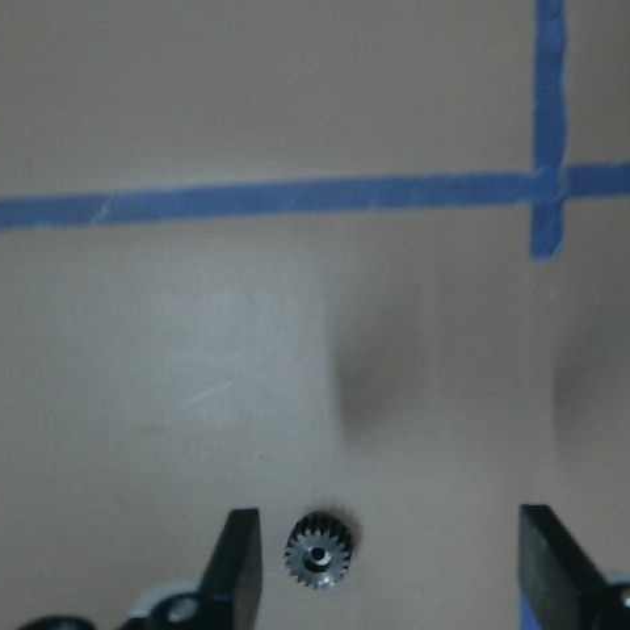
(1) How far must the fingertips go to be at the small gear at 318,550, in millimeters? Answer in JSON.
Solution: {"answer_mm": 53}
